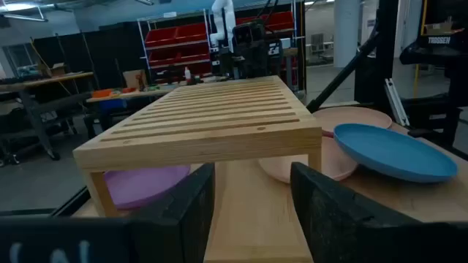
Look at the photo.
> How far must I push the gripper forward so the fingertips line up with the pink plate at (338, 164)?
340 millimeters.
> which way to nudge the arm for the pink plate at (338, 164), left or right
Right.
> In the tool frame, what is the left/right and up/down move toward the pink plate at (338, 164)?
Right by 200 millimeters, down by 170 millimeters.
